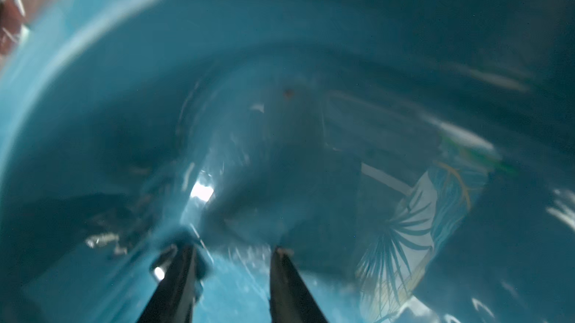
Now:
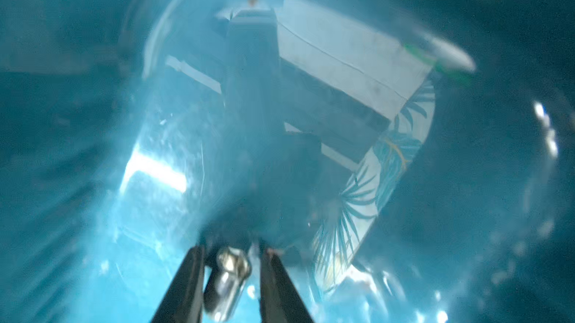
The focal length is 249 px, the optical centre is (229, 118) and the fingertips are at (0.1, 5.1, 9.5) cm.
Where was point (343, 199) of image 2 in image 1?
[391, 226]
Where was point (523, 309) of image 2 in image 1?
out of view
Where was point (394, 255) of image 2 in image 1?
[460, 295]
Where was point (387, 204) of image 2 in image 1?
[443, 240]
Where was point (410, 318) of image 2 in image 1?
out of view
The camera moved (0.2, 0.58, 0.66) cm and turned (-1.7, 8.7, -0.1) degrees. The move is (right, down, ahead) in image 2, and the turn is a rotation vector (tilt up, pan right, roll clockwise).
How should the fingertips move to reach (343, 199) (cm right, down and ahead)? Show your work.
Same point in image 1: (391, 226)
Lens distortion: small, but non-square pixels can throw off triangulation
Depth by eye ≈ 8.8 cm
Right of the camera ≈ 4.0 cm
Down from the camera ≈ 2.7 cm
From the fingertips = (right, down, depth) − fingertips = (4.0, 2.7, 8.8) − (0.1, 5.1, 9.5) = (3.9, -2.4, -0.7) cm
Is that point where the fingertips would close? no
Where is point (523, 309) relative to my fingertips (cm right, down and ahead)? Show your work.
Same point in image 1: out of view, so can't triangulate
Depth by eye ≈ 7.6 cm
Right of the camera ≈ 8.9 cm
Down from the camera ≈ 5.5 cm
From the fingertips = (right, down, depth) − fingertips = (8.9, 5.5, 7.6) − (0.1, 5.1, 9.5) = (8.8, 0.4, -1.9) cm
Is that point where the fingertips would close? no
